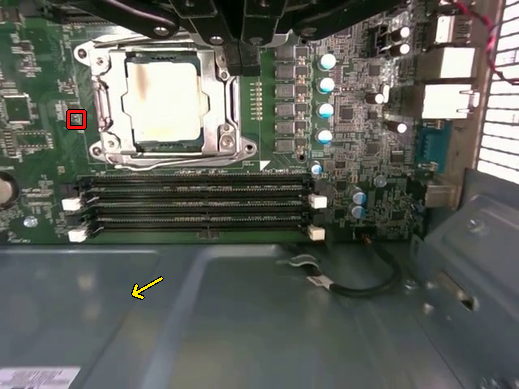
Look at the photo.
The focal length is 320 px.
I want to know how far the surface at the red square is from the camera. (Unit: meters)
0.193
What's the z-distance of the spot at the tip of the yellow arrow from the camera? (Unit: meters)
0.163
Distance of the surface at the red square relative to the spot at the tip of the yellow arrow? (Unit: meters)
0.111
